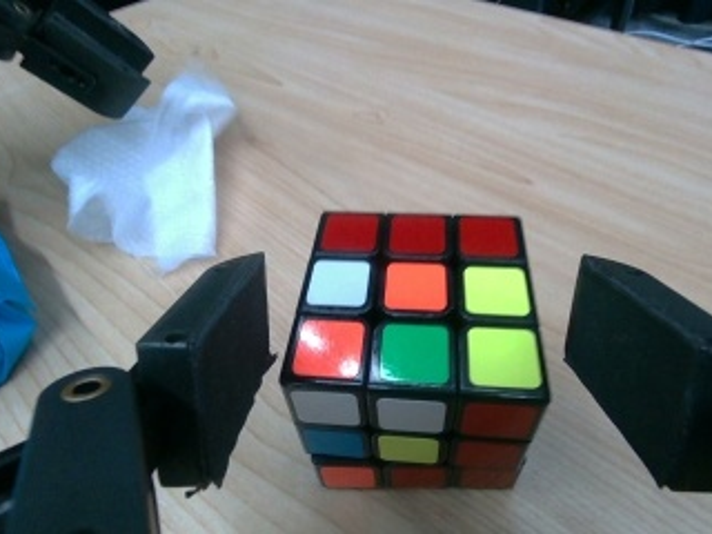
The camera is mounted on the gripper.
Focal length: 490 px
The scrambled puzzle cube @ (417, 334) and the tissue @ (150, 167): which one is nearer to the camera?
the scrambled puzzle cube

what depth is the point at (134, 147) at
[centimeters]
approx. 22.8 cm

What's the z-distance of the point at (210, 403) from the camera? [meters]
approx. 0.072 m

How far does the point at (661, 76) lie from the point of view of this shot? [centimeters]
approx. 28.8 cm

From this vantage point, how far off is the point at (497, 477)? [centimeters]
approx. 12.6 cm

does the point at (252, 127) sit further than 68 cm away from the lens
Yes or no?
no

